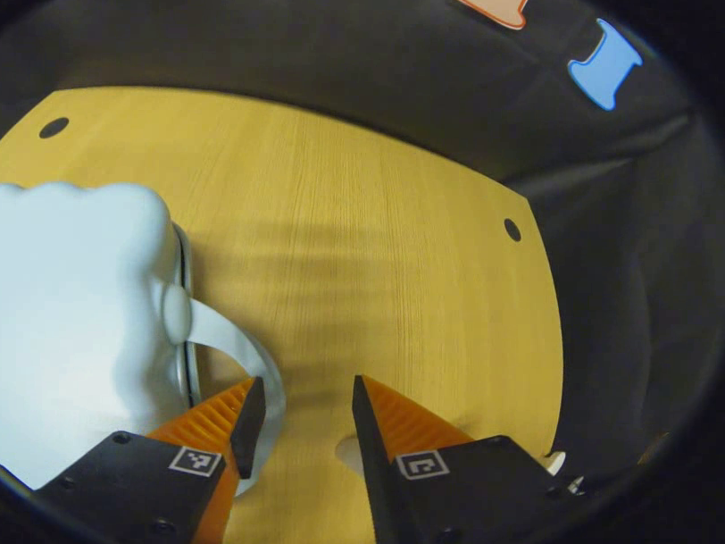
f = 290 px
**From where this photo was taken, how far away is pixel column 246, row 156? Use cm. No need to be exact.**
35 centimeters

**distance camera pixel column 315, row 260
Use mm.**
336 millimeters

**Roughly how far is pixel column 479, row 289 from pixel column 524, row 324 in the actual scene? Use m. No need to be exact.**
0.15 meters

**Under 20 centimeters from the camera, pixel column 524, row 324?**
no

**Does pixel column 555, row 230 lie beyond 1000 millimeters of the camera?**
no

